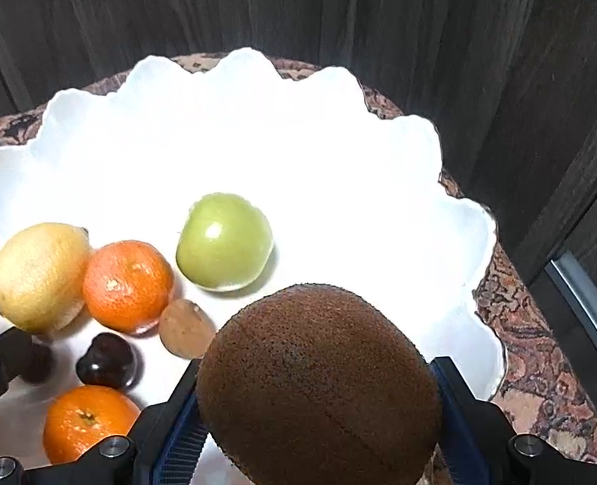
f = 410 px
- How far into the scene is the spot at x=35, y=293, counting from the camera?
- Approximately 16.4 cm.
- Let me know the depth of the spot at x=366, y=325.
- Approximately 8.8 cm.
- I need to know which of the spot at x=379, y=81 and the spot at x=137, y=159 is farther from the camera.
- The spot at x=379, y=81.
